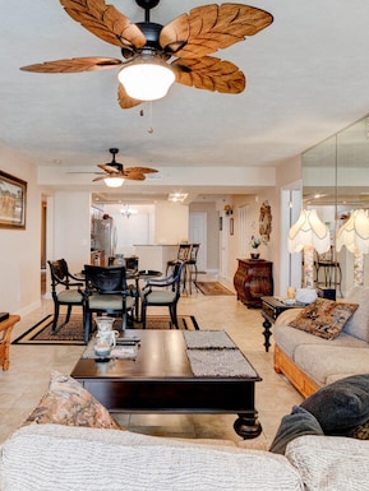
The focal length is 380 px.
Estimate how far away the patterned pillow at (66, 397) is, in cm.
112.7
